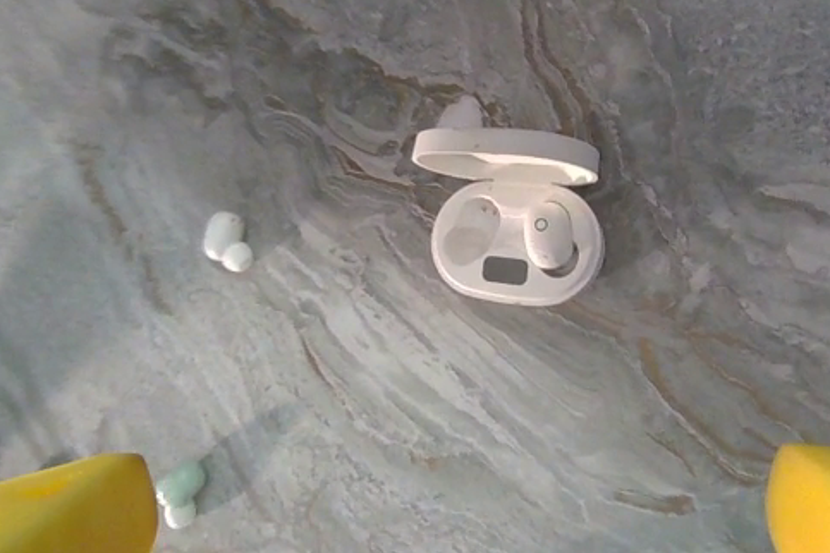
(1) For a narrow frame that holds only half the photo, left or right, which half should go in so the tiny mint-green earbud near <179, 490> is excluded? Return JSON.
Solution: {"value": "right"}
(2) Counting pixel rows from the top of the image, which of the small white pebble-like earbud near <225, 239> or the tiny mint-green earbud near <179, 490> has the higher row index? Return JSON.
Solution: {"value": "the tiny mint-green earbud"}
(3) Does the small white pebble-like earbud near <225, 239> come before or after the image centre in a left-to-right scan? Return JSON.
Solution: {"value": "before"}
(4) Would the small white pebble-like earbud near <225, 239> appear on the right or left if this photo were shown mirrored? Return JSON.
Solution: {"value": "right"}
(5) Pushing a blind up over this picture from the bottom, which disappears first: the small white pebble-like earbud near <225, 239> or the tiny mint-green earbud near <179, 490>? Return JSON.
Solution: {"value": "the tiny mint-green earbud"}
